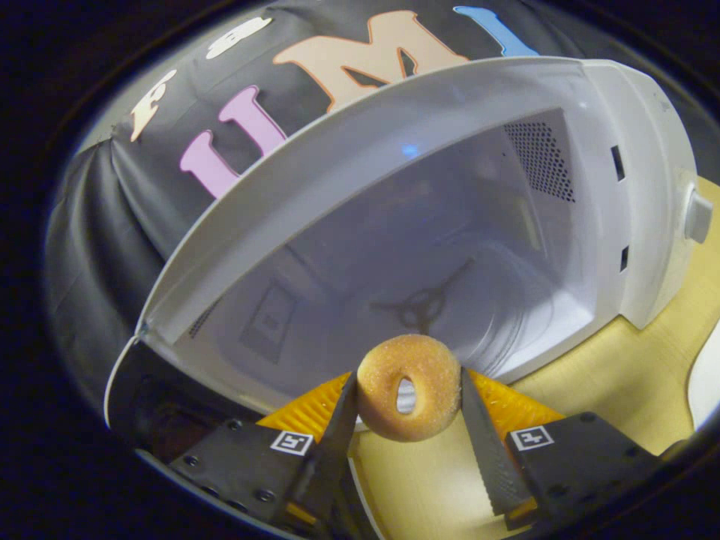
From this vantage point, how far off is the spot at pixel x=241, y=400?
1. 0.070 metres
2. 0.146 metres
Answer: 2
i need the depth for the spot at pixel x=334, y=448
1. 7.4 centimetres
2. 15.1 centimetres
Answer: 1
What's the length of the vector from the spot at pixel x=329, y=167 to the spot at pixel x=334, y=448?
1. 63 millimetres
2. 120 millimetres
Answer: 2
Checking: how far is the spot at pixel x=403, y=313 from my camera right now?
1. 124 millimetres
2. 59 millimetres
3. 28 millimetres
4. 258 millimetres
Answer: 4
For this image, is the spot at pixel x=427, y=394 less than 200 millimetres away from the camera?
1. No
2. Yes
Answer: 2
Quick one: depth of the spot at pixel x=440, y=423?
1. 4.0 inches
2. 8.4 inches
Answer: 1
